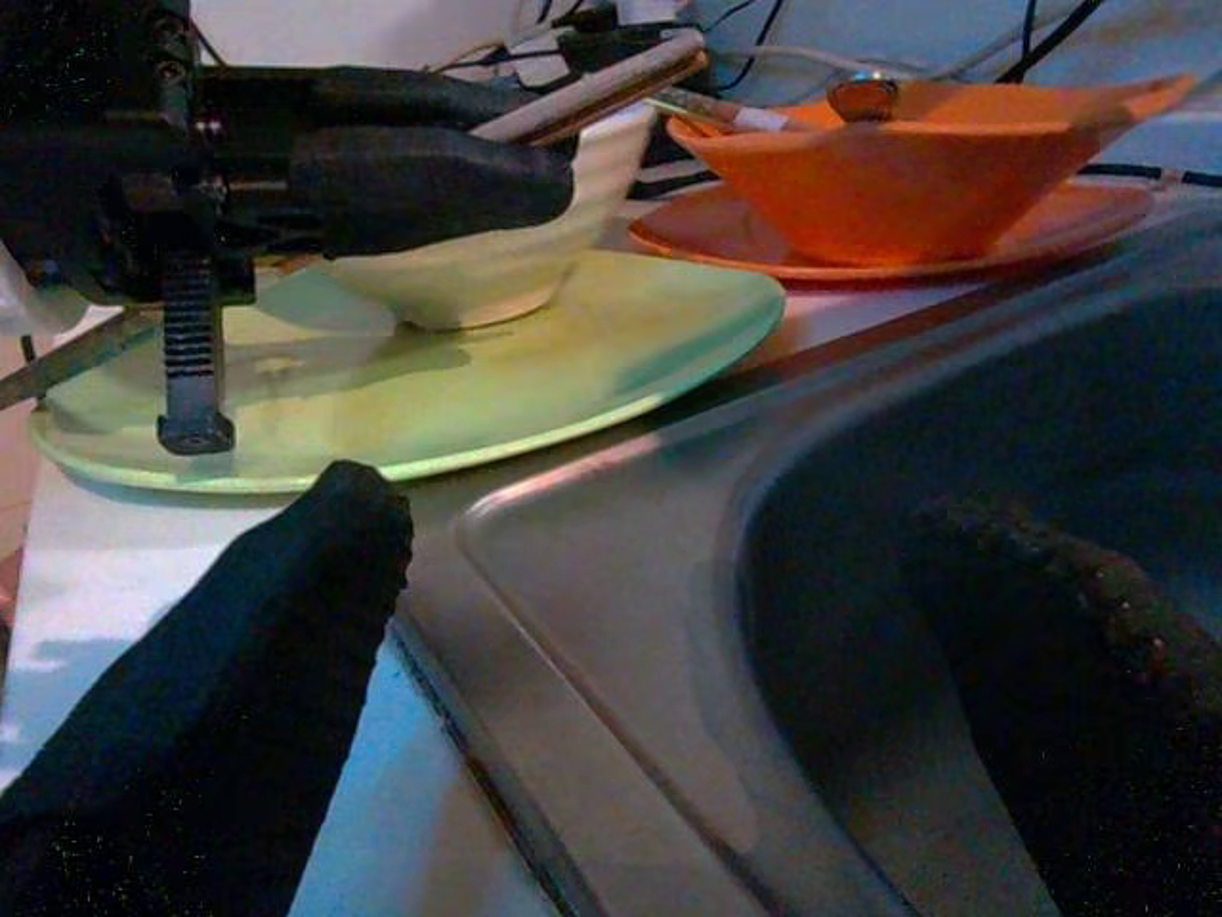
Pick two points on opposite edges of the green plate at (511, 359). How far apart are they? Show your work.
Physical size ~ 21.1 cm
Edges: (42, 406), (766, 335)
Size in pixels = sqrt((766 - 42)**2 + (406 - 335)**2) = 727 px
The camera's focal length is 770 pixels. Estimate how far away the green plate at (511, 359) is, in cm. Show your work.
Distance from the camera = focal length * physical size / size in pixels = 770 * 21.1 / 727 = 22.3 cm
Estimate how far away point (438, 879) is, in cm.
9.9
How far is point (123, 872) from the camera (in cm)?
5.2
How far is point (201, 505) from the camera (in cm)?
19.0
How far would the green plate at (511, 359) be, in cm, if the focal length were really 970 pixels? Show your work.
Distance from the camera = focal length * physical size / size in pixels = 970 * 21.1 / 727 = 28.2 cm
